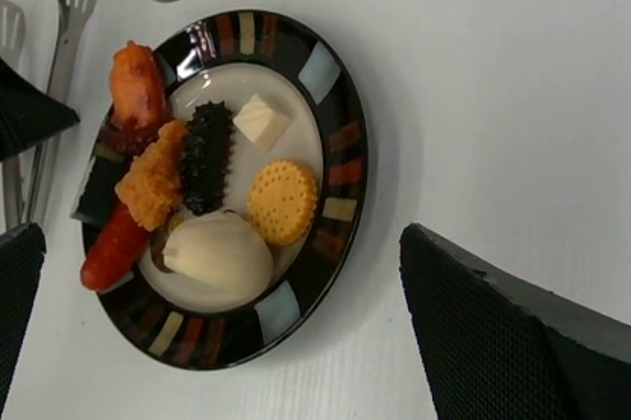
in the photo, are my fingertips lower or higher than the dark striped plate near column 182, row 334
higher
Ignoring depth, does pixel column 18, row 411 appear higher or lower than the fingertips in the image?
lower
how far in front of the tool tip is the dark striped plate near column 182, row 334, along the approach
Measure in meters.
0.064 meters
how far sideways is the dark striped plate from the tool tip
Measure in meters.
0.026 meters to the left
